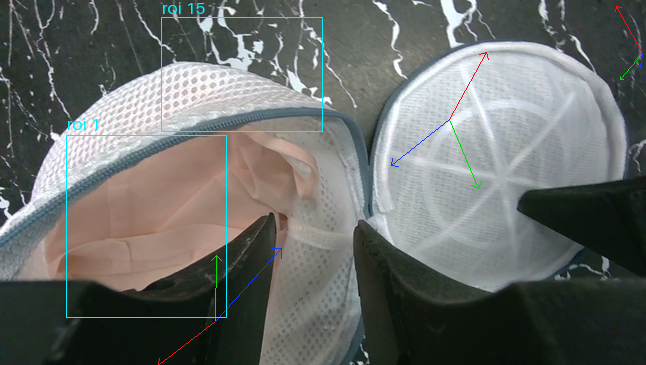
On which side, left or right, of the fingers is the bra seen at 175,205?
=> left
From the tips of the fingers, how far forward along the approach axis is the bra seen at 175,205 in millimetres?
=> around 21 mm
